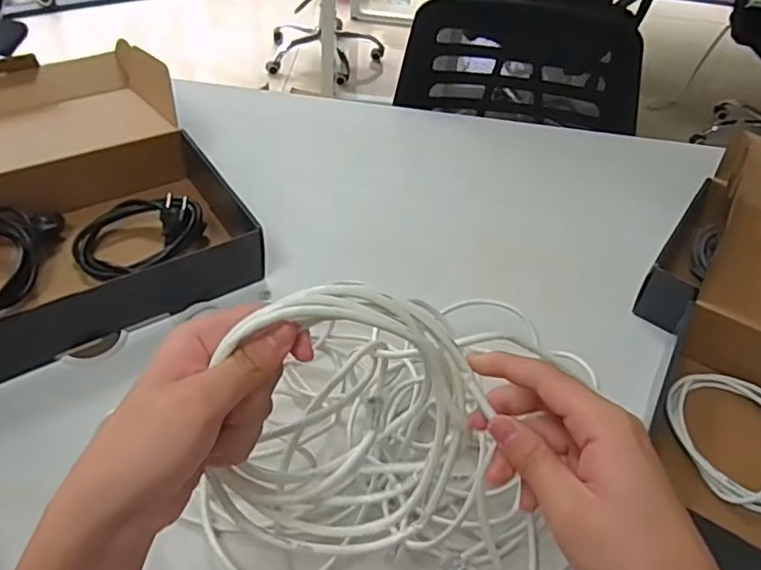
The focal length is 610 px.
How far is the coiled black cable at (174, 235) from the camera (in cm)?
70.7
